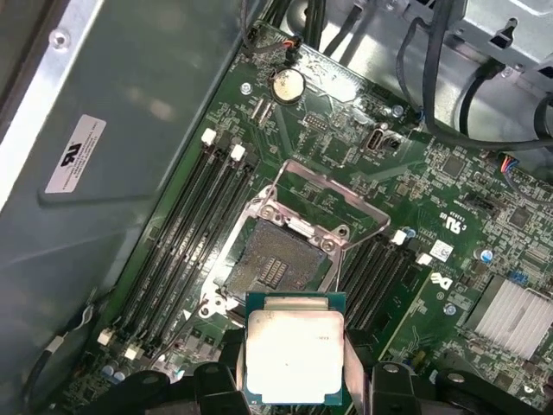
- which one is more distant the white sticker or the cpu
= cpu
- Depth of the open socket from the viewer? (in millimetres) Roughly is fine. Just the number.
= 231
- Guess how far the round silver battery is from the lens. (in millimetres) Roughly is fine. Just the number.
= 220
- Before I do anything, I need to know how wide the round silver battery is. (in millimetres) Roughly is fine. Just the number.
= 23
